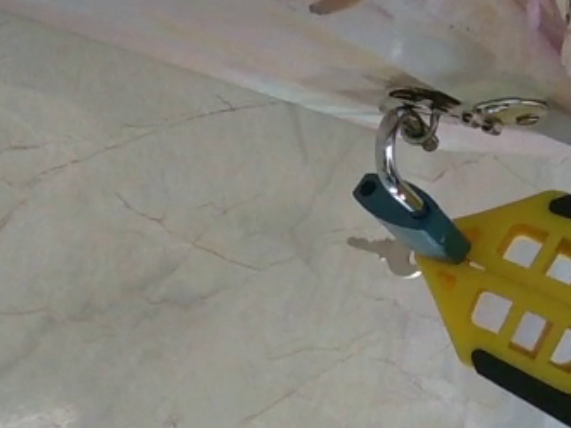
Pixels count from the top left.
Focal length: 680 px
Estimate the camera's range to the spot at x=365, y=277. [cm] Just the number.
25.8
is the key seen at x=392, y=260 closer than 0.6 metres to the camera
yes
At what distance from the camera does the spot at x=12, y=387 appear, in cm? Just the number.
14.9
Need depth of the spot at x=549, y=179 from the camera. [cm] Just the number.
38.7
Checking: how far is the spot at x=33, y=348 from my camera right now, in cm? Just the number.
15.2
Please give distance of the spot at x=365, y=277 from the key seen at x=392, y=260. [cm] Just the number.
1.9
